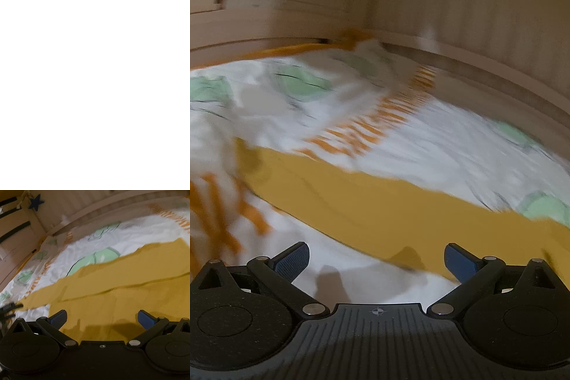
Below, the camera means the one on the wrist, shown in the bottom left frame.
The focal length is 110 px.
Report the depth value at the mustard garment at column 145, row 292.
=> 17.2 cm.
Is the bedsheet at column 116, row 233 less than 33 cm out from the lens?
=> No.
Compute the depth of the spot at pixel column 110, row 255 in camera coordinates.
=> 35.9 cm.
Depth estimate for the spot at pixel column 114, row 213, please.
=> 80.5 cm.
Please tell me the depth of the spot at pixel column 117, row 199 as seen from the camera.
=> 74.3 cm.
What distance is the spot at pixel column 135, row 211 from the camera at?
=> 65.7 cm.
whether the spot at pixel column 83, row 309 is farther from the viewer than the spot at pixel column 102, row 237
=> No.
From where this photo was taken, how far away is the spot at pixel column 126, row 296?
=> 19.0 cm.
